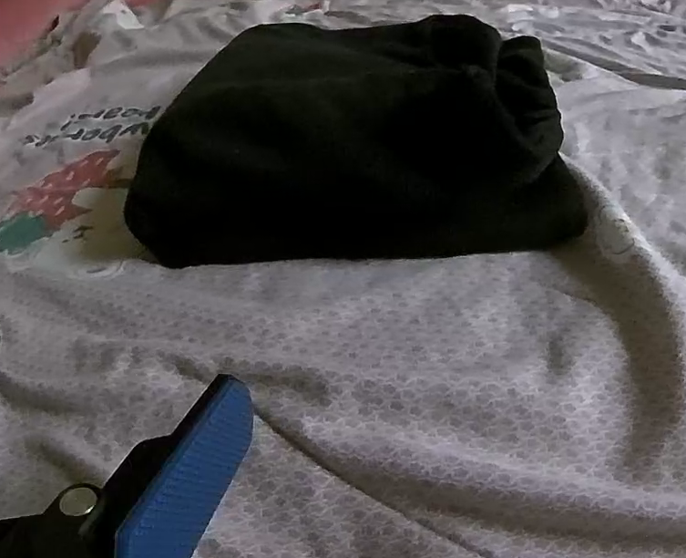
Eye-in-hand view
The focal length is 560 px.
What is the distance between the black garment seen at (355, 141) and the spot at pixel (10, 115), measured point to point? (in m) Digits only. 0.402
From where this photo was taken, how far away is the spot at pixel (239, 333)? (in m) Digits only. 0.200
